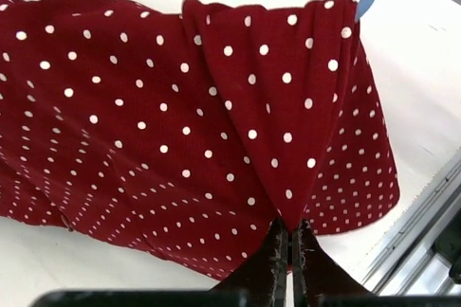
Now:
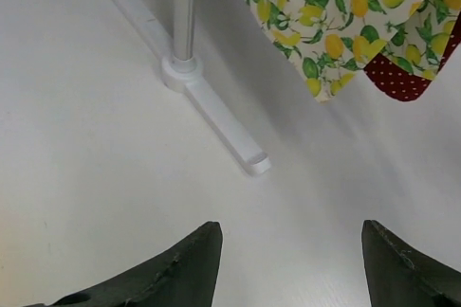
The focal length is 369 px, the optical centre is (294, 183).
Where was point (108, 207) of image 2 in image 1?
out of view
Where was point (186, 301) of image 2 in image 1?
on the gripper
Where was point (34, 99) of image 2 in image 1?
out of view
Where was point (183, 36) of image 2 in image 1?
out of view
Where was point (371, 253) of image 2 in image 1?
on the gripper
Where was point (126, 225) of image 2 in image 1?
out of view
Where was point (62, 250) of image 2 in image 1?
out of view
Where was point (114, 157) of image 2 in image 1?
out of view
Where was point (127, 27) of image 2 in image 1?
out of view
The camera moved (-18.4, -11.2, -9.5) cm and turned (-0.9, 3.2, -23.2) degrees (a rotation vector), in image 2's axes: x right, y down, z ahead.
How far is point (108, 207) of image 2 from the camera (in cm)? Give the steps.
Same point in image 1: out of view, so can't triangulate
Depth by eye ≈ 42.5 cm
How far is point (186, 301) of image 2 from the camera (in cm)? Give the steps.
Same point in image 1: it moves with the camera, so can't triangulate
Depth by eye ≈ 10.3 cm
